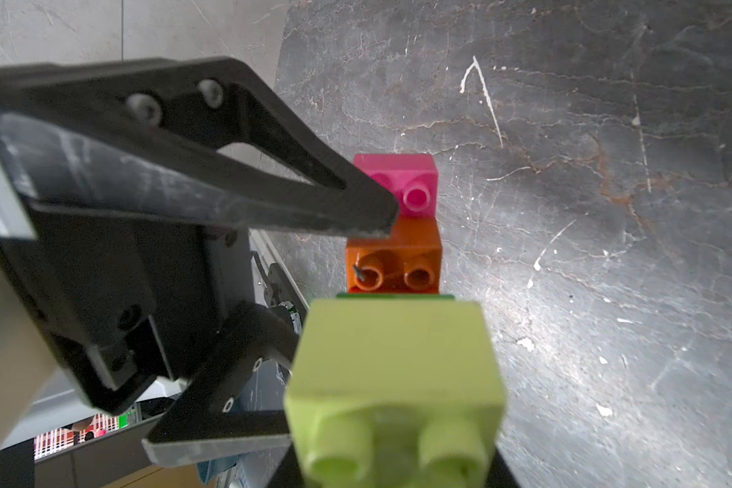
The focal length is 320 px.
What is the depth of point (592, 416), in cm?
19.1
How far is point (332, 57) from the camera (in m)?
0.38
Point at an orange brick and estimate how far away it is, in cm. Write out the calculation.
Position in the image: (397, 264)
Opposite edges: (346, 255), (441, 255)
Size in pixels = 441 - 346 = 95 px
True size: about 3.0 cm
Distance from the camera = focal length * true size / size in pixels = 320 * 3.0 / 95 = 10.1 cm
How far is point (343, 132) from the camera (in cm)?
36.5
